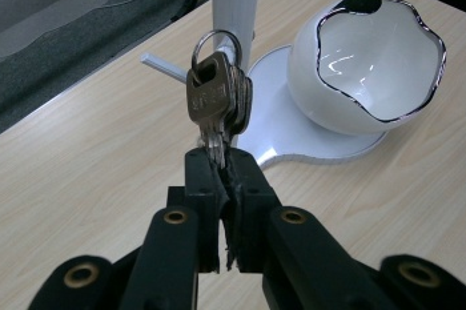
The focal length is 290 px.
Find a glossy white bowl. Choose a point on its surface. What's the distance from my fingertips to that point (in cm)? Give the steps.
Where the fingertips would meet: pixel (217, 169), depth: about 11.4 cm
Glossy white bowl: pixel (366, 64), depth: about 31.3 cm
Forward = object depth - fingertip depth = 31.3 - 11.4 = 19.9 cm
Right of the fingertips: about 18.0 cm
Down from the fingertips: about -10.1 cm
Distance = sqrt(forward^2 + right^2 + down^2) = sqrt(19.9^2 + 18.0^2 + (-10.1)^2) = 28.7 cm
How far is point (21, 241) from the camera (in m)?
0.29
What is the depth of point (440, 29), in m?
0.39
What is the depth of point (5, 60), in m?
1.38
